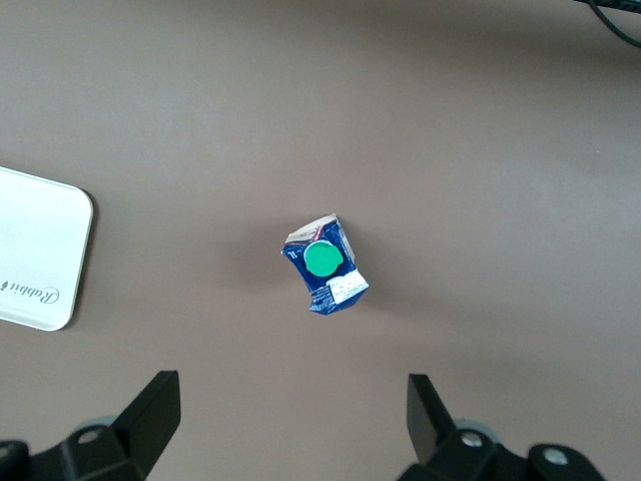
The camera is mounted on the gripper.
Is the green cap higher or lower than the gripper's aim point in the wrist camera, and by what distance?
Target offset 0.8 inches up.
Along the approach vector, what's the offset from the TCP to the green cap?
About 8.1 inches along the axis.
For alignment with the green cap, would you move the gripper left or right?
Confirmed: right.
